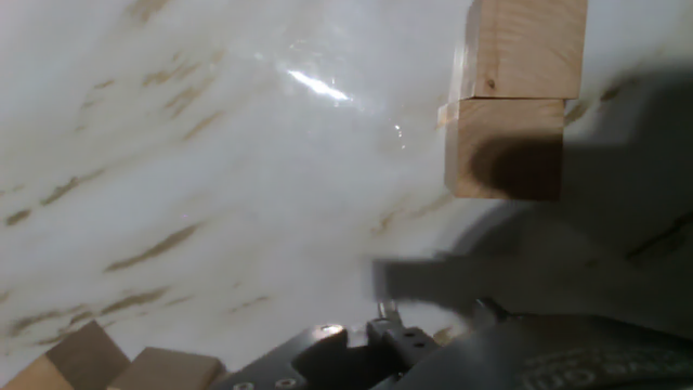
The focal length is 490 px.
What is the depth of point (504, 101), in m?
0.23
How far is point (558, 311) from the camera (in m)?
0.29
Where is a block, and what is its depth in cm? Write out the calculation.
Position in the image: (504, 137)
Opposite edges: (501, 198), (502, 99)
Size in the image = √((502 − 501)² + (198 − 99)²) = 99 px
True size ≈ 4.7 cm
Distance from the camera = focal length × true size / size in the image = 490 × 4.7 / 99 = 23.3 cm
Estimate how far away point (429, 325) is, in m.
0.30
